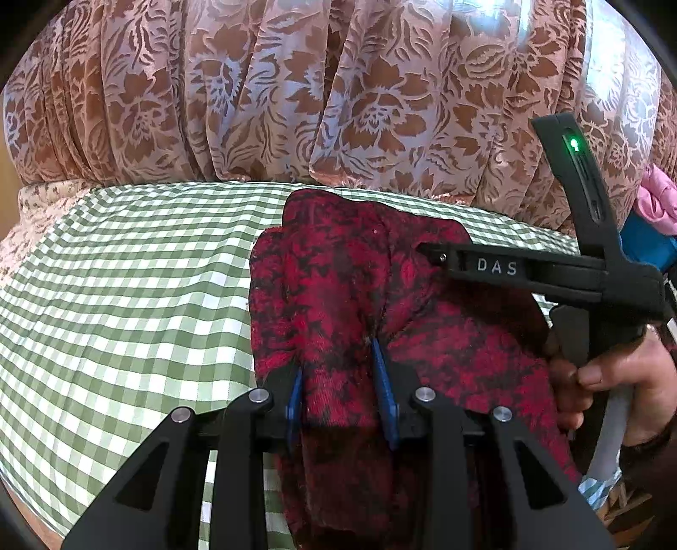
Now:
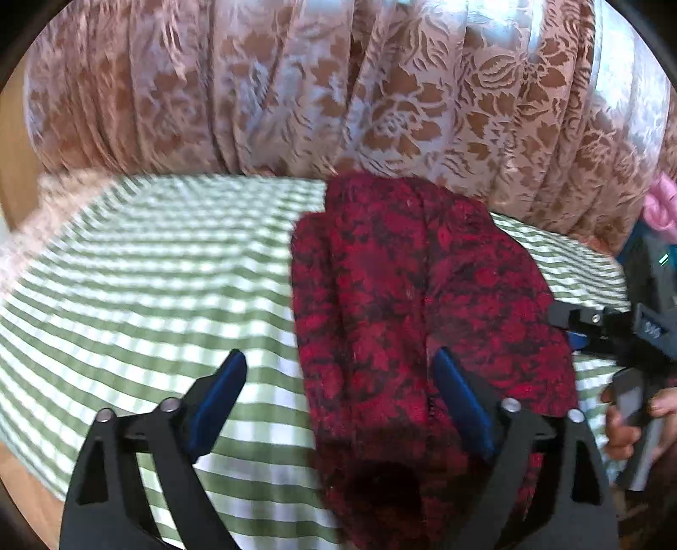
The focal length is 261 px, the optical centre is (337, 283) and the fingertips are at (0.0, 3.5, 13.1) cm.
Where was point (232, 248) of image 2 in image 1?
[201, 260]
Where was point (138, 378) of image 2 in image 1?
[104, 409]
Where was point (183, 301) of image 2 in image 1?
[147, 321]
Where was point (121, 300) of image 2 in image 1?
[88, 320]
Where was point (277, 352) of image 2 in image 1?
[245, 382]
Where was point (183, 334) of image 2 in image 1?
[146, 360]
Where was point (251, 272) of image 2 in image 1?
[218, 287]
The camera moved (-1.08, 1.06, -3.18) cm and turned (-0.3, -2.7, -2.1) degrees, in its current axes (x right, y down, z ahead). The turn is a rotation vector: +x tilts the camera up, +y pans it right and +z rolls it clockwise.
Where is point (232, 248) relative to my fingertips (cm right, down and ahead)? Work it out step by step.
In image 1: (201, 260)
Lens distortion: too large to triangulate
Estimated depth ≈ 29.7 cm
Right of the camera ≈ -12.8 cm
Down from the camera ≈ -4.2 cm
Offset = (right, down, depth) − fingertips = (-12.8, -4.2, 29.7) − (0.0, 3.5, 13.1) = (-12.8, -7.7, 16.6) cm
Would closing now pinch that exact spot? no
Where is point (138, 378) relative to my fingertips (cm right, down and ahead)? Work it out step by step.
In image 1: (104, 409)
Lens distortion: too large to triangulate
Estimated depth ≈ 16.6 cm
Right of the camera ≈ -17.3 cm
Down from the camera ≈ 8.3 cm
Offset = (right, down, depth) − fingertips = (-17.3, 8.3, 16.6) − (0.0, 3.5, 13.1) = (-17.3, 4.8, 3.5) cm
Would closing now pinch that exact spot? no
